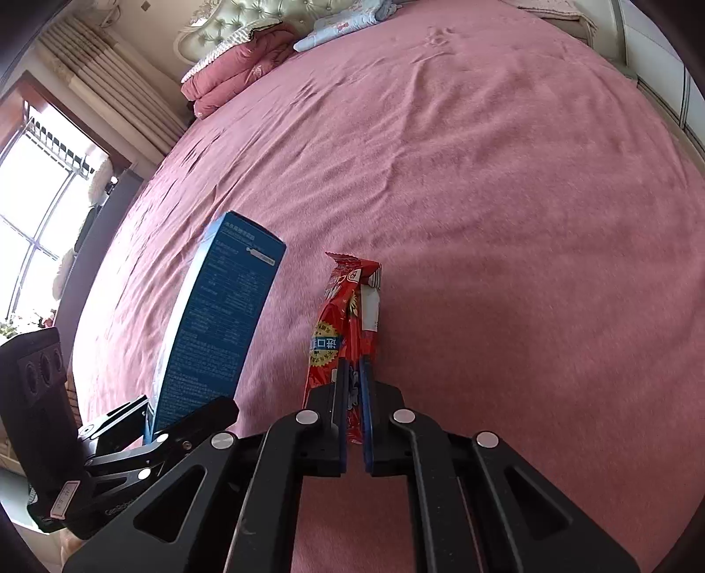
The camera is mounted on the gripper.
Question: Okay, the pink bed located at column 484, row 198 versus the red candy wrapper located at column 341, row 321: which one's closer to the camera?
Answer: the red candy wrapper

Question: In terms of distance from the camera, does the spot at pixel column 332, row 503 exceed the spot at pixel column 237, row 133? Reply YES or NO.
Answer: NO

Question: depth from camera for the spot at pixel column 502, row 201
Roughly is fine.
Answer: Estimated at 15 centimetres.

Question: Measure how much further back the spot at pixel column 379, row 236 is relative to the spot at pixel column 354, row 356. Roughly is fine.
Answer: By about 6 centimetres.

